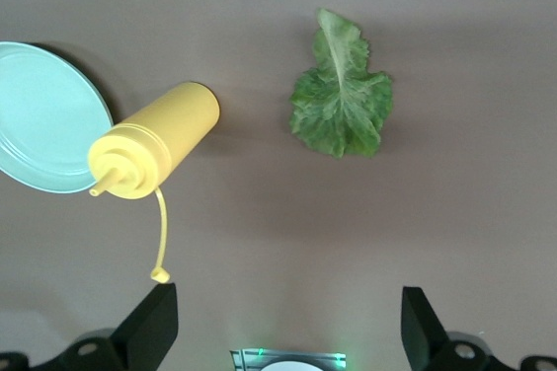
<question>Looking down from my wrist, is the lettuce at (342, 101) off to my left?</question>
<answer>no</answer>
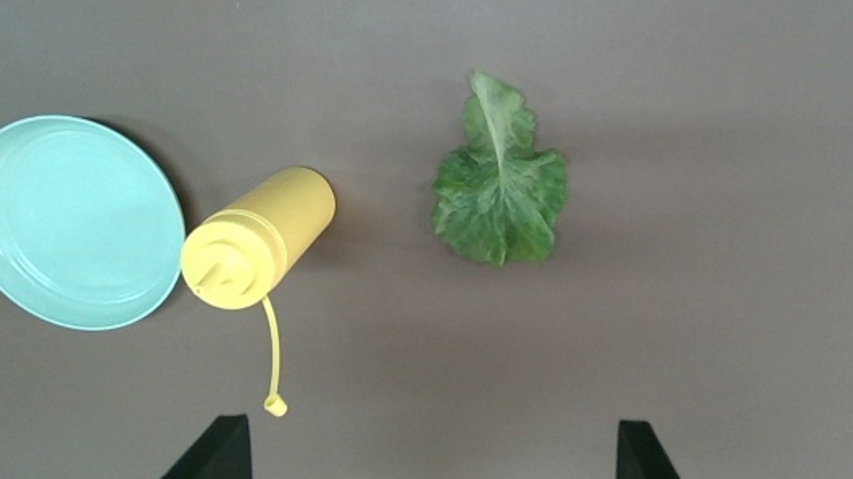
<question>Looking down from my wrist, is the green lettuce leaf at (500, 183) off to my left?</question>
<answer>no</answer>
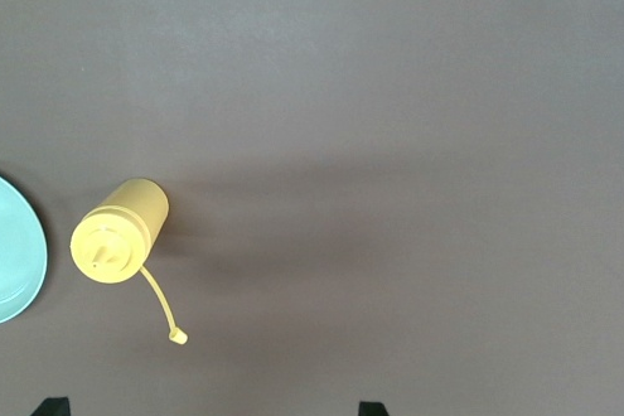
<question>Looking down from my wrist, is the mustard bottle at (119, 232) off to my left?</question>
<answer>yes</answer>
